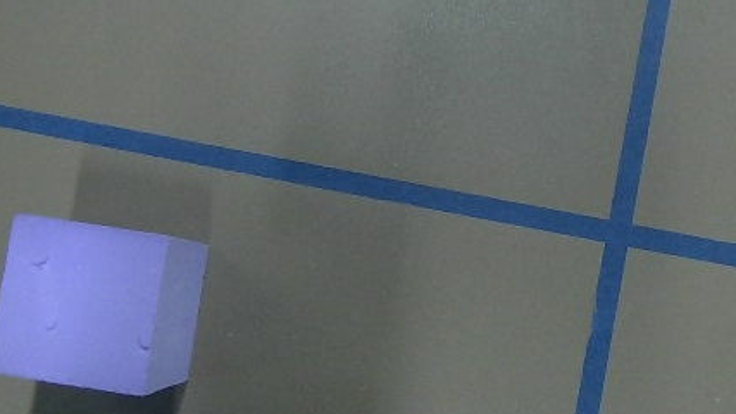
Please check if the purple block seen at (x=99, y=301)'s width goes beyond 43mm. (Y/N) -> Y
